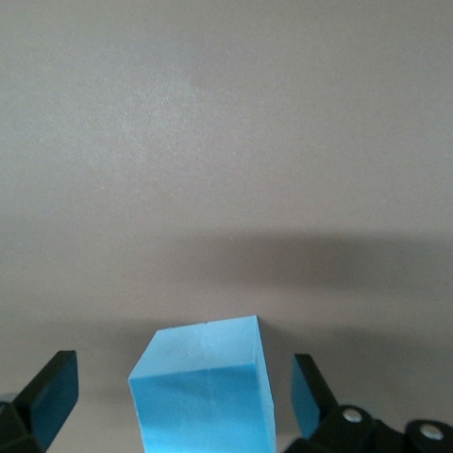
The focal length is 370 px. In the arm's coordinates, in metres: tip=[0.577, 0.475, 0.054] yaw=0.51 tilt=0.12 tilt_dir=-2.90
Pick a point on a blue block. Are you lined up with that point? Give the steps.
Blue block: at (200, 387)
Going straight down, the gripper lands at: (192, 348)
Gap right in the picture: about 0.006 m
Gap up in the picture: about -0.011 m
Picture right, in the arm's axes = (cos(yaw), sin(yaw)) = (cos(0.51), sin(0.51)) = (0.873, 0.488)
Picture up, in the arm's axes = (-sin(yaw), cos(yaw)) = (-0.488, 0.873)
Move = gap right * picture right + gap up * picture up = 0.006 * (0.873, 0.488) + (-0.011) * (-0.488, 0.873) = (0.011, -0.007) m
New position = tip + move = (0.577, 0.475) + (0.011, -0.007) = (0.588, 0.468) m
Distance to move = sqrt(0.011^2 + (-0.007)^2) = 0.013 m
Lined up (within 0.02 m)? 0.013 < 0.02, so yes
